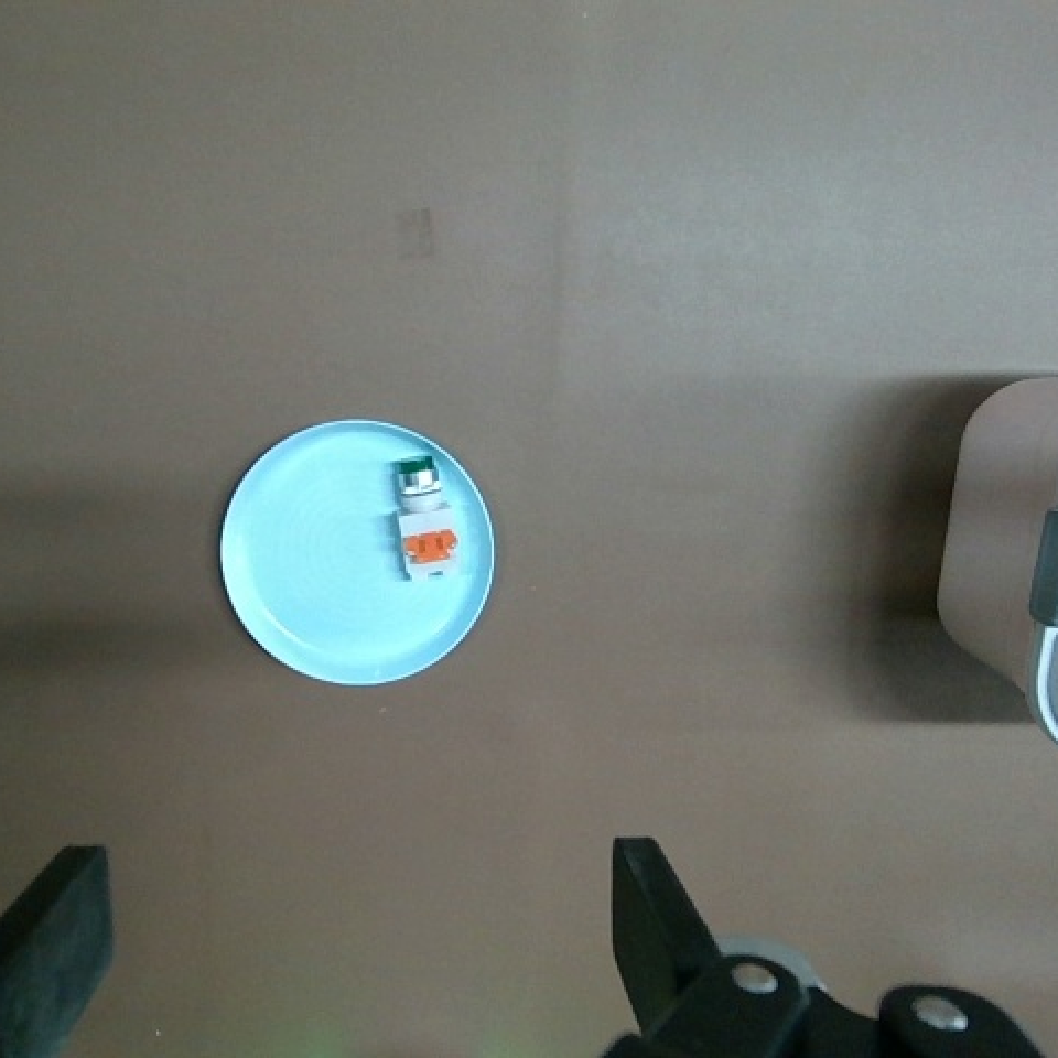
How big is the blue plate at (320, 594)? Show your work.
Real span ≈ 18.4 cm
Edges: (221, 553), (492, 553)
Span in the image = 492 − 221 = 271 px
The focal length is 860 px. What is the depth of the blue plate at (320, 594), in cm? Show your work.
Distance from the camera = focal length × real span / span in the image = 860 × 18.4 / 271 = 58.4 cm
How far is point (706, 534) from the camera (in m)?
0.599
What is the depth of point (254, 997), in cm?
66.9
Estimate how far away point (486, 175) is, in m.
0.543
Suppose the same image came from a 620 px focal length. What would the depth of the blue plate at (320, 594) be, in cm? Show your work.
Distance from the camera = focal length × real span / span in the image = 620 × 18.4 / 271 = 42.1 cm
